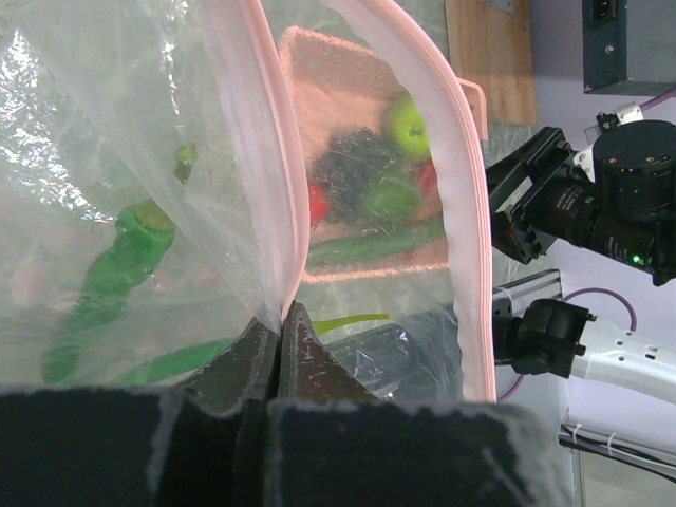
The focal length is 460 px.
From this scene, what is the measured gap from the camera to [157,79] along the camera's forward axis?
35.9 centimetres

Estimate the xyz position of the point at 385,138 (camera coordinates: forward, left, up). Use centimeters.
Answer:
(51.8, -5.2, 12.9)

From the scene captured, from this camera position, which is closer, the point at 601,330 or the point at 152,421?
the point at 152,421

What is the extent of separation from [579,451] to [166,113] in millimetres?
931

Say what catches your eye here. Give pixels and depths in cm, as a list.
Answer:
- green pepper (112, 269): 33.2 cm
- pink zipper strip (289, 158): 12.6 cm

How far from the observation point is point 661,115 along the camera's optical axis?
27.49 inches

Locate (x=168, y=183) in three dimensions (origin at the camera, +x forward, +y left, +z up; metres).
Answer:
(0.357, 0.136, 0.056)

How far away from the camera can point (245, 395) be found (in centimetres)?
7.5

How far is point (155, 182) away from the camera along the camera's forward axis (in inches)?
13.89

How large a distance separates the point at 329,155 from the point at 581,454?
30.98 inches

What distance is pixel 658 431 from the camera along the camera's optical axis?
0.771 m

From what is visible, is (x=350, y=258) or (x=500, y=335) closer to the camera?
(x=350, y=258)

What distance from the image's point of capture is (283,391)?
7.9 cm

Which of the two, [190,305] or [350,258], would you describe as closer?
[190,305]

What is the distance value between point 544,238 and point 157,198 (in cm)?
37.0

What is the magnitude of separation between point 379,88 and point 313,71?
3.33 inches

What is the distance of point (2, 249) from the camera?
11.60 inches

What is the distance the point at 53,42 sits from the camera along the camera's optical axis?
0.320 m
